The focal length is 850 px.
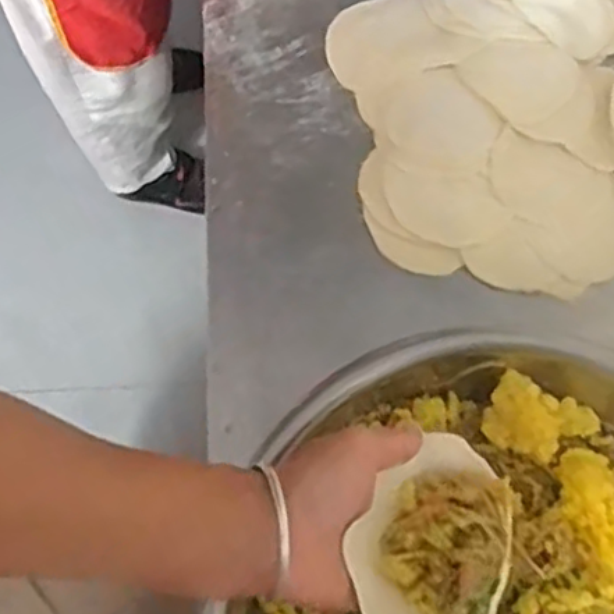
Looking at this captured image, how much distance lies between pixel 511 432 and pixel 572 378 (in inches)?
3.15

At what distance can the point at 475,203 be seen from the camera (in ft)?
2.428

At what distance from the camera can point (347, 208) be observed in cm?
74.8

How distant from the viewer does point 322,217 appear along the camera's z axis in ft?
2.448

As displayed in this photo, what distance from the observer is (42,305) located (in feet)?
5.772

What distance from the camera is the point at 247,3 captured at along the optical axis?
814mm

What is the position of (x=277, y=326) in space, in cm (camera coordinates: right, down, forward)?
(-2.5, 1.4, 72.1)

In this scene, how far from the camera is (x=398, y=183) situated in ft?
2.457

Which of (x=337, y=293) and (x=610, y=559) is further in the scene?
(x=337, y=293)

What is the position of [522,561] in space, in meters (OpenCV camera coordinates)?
(0.139, 0.161, 0.581)

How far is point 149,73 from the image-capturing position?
3.651 feet

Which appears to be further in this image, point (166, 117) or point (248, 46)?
point (166, 117)

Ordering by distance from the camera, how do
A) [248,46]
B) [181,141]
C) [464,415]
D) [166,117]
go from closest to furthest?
[464,415], [248,46], [166,117], [181,141]

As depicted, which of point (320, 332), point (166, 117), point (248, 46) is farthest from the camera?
point (166, 117)

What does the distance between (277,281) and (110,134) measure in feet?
1.972

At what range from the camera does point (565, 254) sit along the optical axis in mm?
740

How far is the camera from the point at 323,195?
2.465 ft

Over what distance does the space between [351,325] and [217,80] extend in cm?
26.3

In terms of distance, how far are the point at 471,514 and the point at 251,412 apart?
0.901ft

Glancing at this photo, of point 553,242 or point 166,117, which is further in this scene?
point 166,117

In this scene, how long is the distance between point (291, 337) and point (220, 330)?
5.9 centimetres

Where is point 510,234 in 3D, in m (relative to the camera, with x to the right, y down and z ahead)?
(0.177, -0.065, 0.740)

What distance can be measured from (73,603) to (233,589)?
14.8 centimetres
